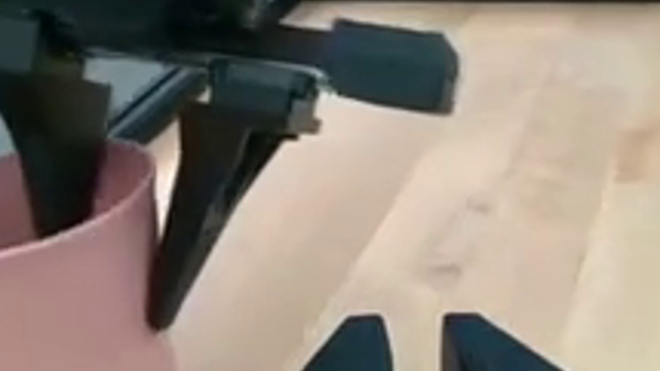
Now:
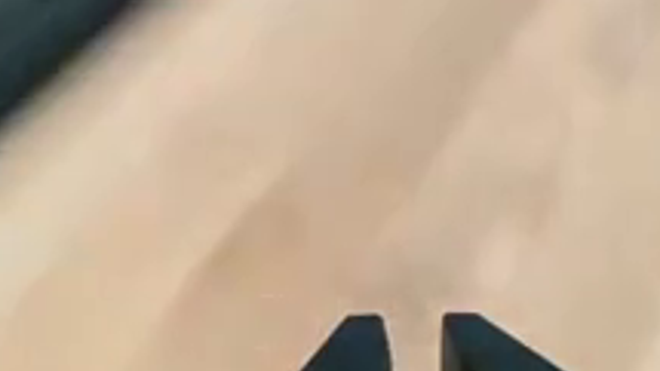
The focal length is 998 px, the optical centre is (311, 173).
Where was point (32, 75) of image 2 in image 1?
out of view
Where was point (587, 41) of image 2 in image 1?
[417, 239]
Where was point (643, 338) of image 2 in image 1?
out of view
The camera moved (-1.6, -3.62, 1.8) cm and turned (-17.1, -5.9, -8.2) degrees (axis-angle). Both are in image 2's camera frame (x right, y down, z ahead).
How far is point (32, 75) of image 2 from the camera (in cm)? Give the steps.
Match in image 1: out of view, so can't triangulate
Estimated depth ~ 40.6 cm
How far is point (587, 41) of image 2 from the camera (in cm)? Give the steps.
Match in image 1: (417, 239)
Lens distortion: small
Corrected for the turn = (417, 239) rotated by (17.1, 5.9, 8.2) degrees = (538, -41)
Parallax in y = -41 - 41 = -82 px
Pixels from centre = -41 - 173 = -214 px
Depth = (focal length * move down - pixels from centre * move ahead) / parallax = (998 * (-3.62) - (-214) * 1.8) / (-82) = (-3612.76 - (-385.2)) / (-82) = -3227.56 / (-82) = 39.4 cm
